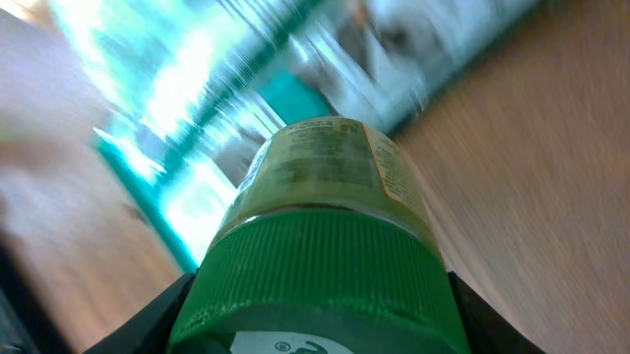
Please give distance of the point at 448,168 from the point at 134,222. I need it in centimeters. 22.5 cm
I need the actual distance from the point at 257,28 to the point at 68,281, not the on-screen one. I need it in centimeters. 27.9 cm
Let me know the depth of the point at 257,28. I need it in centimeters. 16.9 cm
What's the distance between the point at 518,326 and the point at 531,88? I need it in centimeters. 12.3 cm
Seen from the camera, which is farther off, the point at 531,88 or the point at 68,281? the point at 68,281
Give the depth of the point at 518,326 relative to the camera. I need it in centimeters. 16.7 cm
